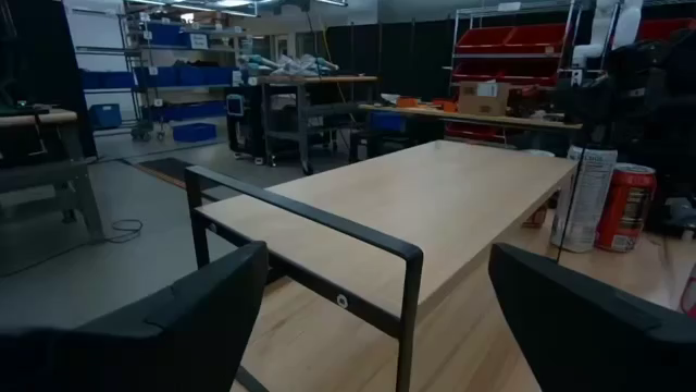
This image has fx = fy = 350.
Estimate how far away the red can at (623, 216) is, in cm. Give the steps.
Real size ≈ 12.4 cm
Endpoints: (614, 250), (638, 165)
Apparent size = √((638 - 614)² + (250 - 165)²) = 88 px
Depth = focal length · real size / apparent size = 350 · 12.4 / 88 = 49.3 cm
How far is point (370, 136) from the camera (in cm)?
317.5
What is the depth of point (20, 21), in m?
2.006
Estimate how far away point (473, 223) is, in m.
0.256
